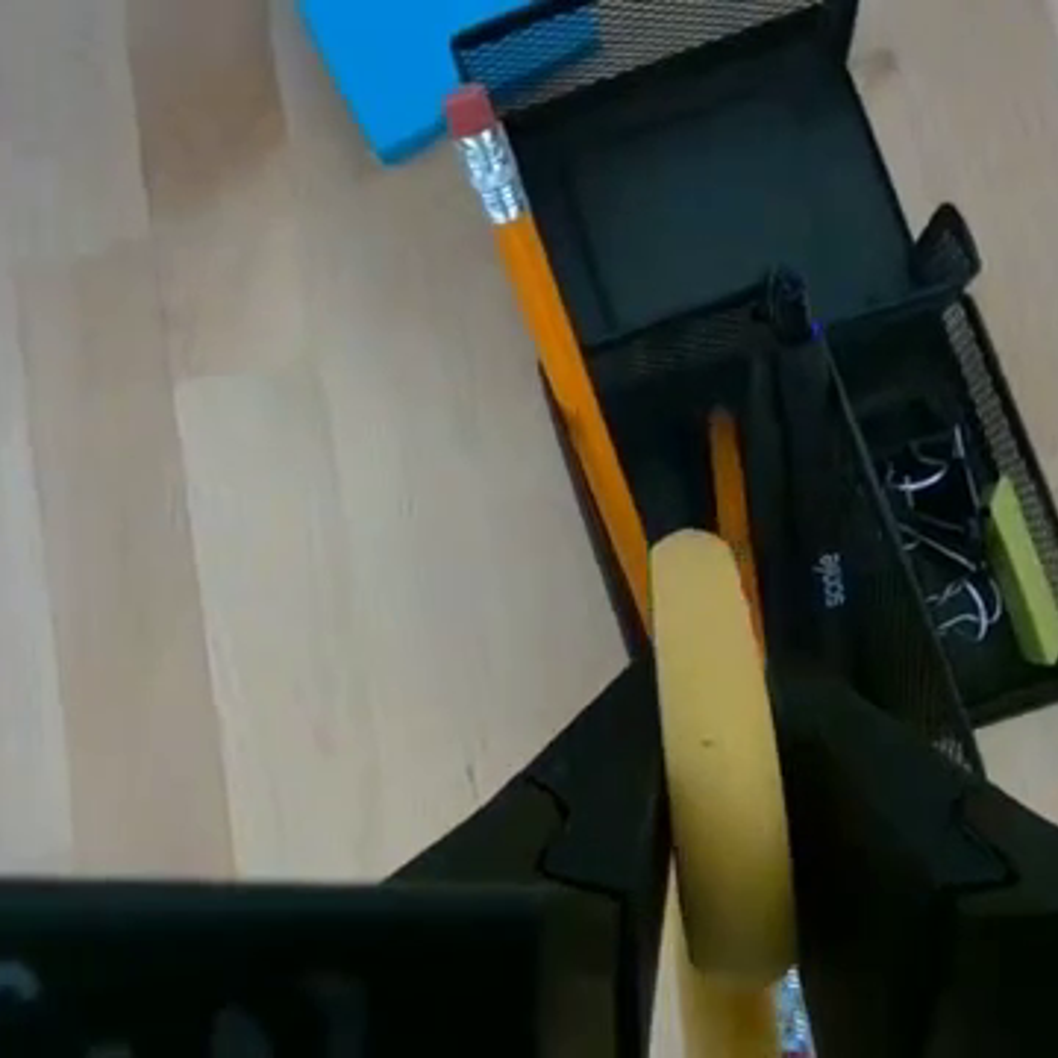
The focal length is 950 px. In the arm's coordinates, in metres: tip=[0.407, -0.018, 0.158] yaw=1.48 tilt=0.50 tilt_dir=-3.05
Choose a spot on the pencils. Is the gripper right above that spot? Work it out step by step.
Pencils: at (556, 327)
Going straight down, the gripper lands at: (719, 705)
Gap right in the picture ≈ -0.028 m
Gap up in the picture ≈ 0.064 m
Picture right, in the arm's axes = (cos(yaw), sin(yaw)) = (cos(1.48), sin(1.48)) = (0.091, 0.996)
Picture up, in the arm's axes = (-sin(yaw), cos(yaw)) = (-0.996, 0.091)
Move = gap right · picture right + gap up · picture up = -0.028 · (0.091, 0.996) + 0.064 · (-0.996, 0.091) = (-0.066, -0.022) m
Target = tip + move = (0.407, -0.018) + (-0.066, -0.022) = (0.341, -0.040) m
Length of the move = √((-0.066)² + (-0.022)²) = 0.070 m
Lined up (within 0.02 m)? 0.070 ≥ 0.02, so no
